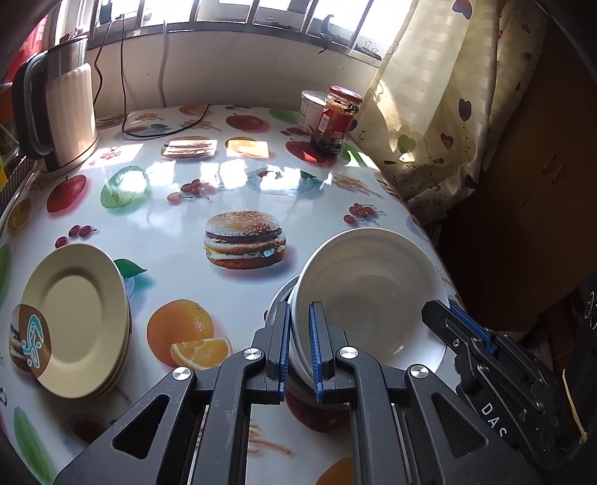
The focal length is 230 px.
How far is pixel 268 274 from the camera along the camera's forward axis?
0.782 feet

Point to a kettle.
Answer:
(63, 108)

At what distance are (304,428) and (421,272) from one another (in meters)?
0.163

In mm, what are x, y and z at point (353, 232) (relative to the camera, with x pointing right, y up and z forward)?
(37, 12, 144)

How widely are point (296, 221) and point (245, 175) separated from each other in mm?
107

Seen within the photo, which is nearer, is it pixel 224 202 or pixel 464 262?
pixel 224 202

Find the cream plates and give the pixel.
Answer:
(75, 317)

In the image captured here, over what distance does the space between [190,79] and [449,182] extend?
2.426 feet

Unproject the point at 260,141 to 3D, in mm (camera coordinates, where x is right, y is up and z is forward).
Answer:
(-68, 203, 391)

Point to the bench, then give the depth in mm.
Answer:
(179, 231), 235 mm

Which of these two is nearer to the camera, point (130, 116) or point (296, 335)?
point (296, 335)

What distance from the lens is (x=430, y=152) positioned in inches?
20.27

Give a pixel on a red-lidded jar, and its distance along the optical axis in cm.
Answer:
(336, 119), 36.2 cm

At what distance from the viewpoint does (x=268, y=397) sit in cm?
6.5

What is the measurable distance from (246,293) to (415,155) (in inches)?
21.46

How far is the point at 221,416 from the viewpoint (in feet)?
0.156

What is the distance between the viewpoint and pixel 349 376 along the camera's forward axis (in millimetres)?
70

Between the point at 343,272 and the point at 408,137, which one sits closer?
the point at 343,272

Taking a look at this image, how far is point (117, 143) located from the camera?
293 millimetres

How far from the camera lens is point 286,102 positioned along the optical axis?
533mm

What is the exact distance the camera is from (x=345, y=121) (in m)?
0.364
